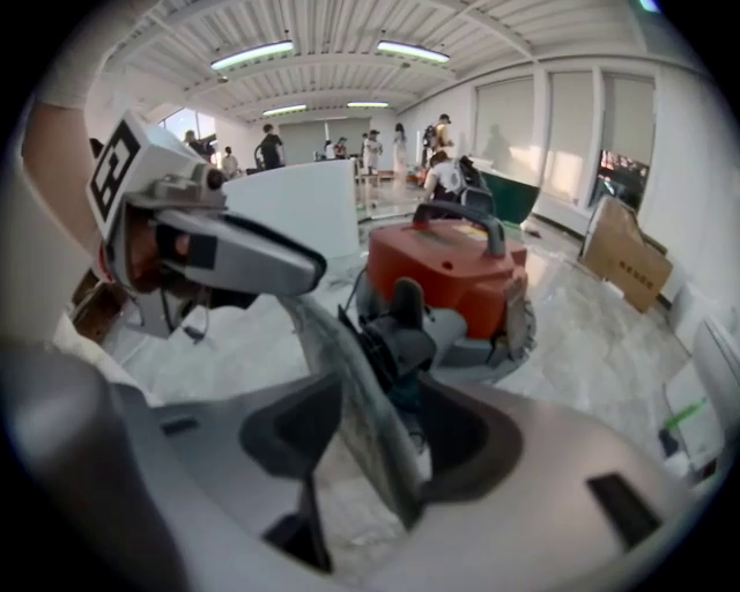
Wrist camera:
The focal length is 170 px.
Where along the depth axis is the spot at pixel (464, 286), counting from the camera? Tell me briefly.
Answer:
The estimated depth of the spot at pixel (464, 286) from the camera is 14.4 cm.
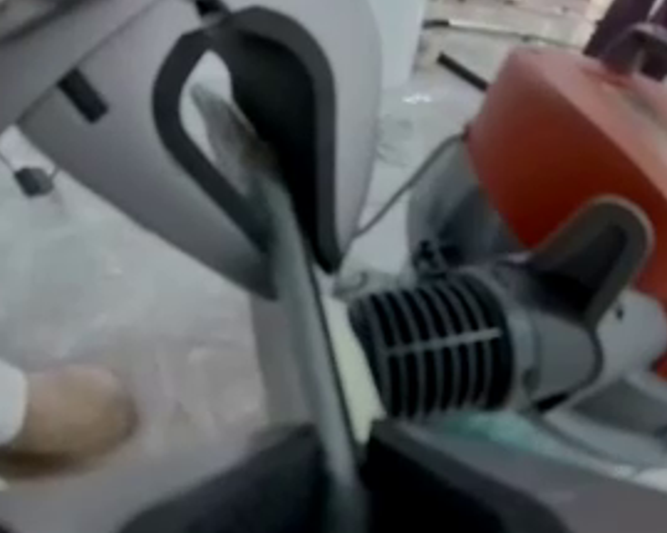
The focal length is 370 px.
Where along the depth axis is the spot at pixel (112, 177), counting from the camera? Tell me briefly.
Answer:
The estimated depth of the spot at pixel (112, 177) from the camera is 9.9 cm.
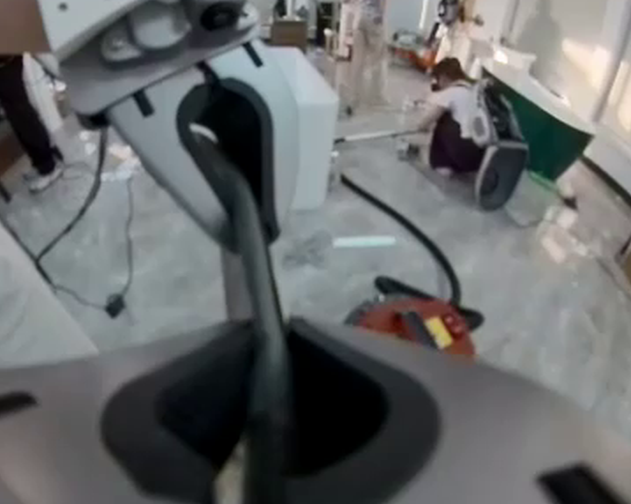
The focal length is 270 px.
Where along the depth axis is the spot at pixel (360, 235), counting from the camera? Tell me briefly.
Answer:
The estimated depth of the spot at pixel (360, 235) from the camera is 132.4 cm.
